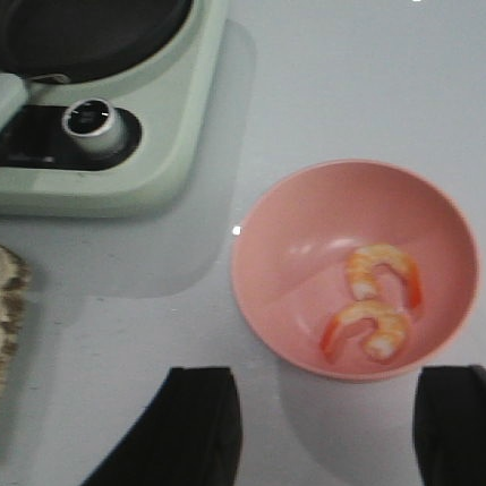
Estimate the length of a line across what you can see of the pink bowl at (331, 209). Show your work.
Actual span ≈ 13.2 cm
Opposite edges: (273, 186), (437, 351)
Apparent span = √((437 - 273)² + (351 - 186)²) = 233 px
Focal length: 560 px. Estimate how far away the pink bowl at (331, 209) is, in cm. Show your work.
Depth = focal length × actual span / apparent span = 560 × 13.2 / 233 = 31.7 cm
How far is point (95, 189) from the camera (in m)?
0.340
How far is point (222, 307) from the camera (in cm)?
36.1
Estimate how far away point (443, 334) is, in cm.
28.9
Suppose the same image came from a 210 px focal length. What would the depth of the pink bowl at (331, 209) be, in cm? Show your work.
Depth = focal length × actual span / apparent span = 210 × 13.2 / 233 = 11.9 cm
